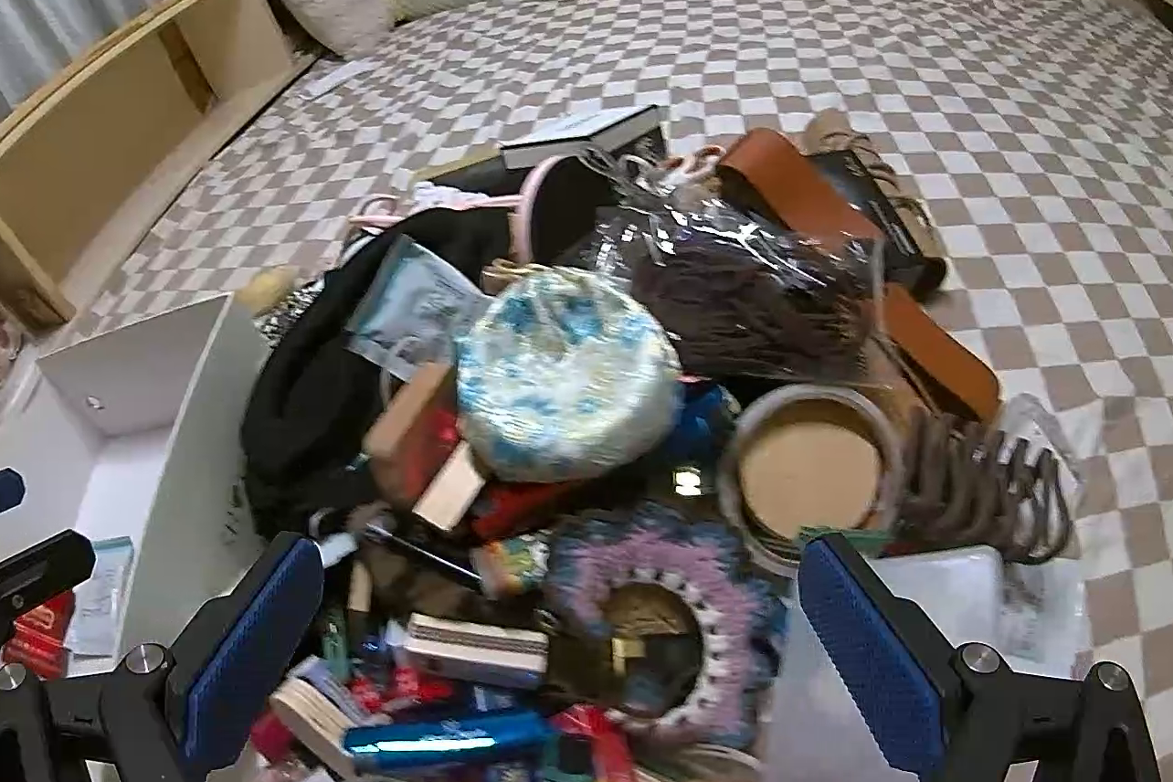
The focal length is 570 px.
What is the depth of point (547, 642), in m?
0.208
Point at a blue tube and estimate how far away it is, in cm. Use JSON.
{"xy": [449, 737], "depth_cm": 17.9}
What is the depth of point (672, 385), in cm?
21.7
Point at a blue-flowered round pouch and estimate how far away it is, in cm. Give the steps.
Location: (567, 386)
Edge pixels: (455, 381), (679, 364)
Size in pixels = √((679 - 455)² + (381 - 364)²) = 225 px
Actual size ≈ 9.1 cm
Distance = focal length · actual size / size in pixels = 570 · 9.1 / 225 = 23.1 cm
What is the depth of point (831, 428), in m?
0.234
